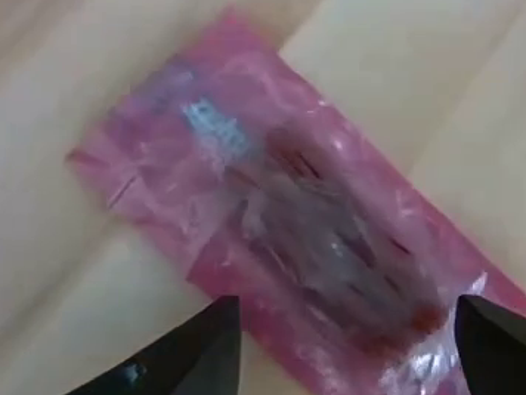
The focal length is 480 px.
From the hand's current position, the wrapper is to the left.
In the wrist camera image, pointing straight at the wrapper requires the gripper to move up.
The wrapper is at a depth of 12 cm.
